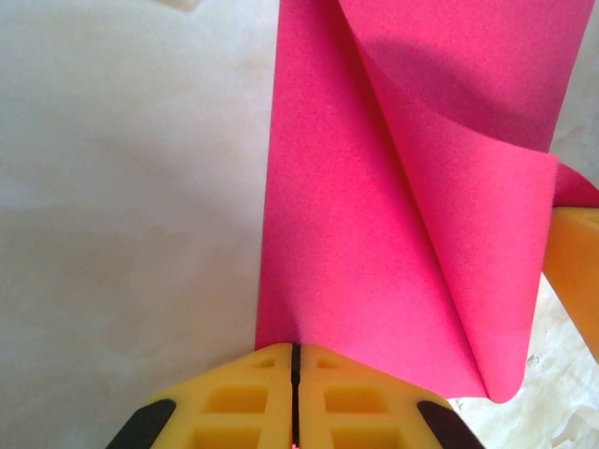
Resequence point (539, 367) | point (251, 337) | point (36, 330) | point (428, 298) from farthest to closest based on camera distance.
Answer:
point (539, 367), point (428, 298), point (251, 337), point (36, 330)

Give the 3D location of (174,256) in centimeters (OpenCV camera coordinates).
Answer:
(-2.3, 0.6, 7.2)

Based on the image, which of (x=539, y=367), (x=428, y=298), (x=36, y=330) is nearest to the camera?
(x=36, y=330)

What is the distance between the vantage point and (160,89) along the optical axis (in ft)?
0.204

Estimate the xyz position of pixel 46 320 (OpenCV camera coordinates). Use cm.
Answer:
(-4.4, 1.6, 6.5)

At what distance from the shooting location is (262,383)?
7.1 centimetres

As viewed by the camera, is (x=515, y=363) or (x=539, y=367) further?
(x=539, y=367)

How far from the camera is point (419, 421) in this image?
0.191 feet

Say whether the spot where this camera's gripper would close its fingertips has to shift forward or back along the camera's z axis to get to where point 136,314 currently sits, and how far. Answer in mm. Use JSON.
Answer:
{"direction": "back", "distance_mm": 22}

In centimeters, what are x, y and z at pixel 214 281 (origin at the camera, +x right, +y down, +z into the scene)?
(-1.7, 1.1, 7.8)

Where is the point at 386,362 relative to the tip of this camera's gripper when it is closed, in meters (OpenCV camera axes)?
(0.027, 0.006, 0.016)

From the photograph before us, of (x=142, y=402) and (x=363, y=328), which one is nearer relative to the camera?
(x=142, y=402)

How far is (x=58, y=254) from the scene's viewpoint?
2.46 inches

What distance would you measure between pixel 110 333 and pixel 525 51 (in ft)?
0.406

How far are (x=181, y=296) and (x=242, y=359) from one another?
0.020 meters

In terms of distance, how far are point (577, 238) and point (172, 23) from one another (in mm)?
104

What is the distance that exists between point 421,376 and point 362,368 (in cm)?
5.3

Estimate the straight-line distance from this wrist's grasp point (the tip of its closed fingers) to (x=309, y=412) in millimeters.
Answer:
33

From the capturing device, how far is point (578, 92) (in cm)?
11.9

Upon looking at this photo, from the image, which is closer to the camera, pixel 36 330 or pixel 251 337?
pixel 36 330

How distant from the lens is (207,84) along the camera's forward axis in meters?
0.065

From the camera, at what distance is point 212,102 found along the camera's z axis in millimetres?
67

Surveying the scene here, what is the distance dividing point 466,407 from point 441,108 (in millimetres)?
120

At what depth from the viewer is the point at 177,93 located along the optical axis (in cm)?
6.4

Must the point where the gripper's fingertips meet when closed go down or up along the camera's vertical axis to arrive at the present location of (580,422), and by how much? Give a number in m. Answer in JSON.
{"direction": "down", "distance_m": 0.083}

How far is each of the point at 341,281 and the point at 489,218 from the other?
0.123 feet

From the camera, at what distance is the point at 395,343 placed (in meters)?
0.108
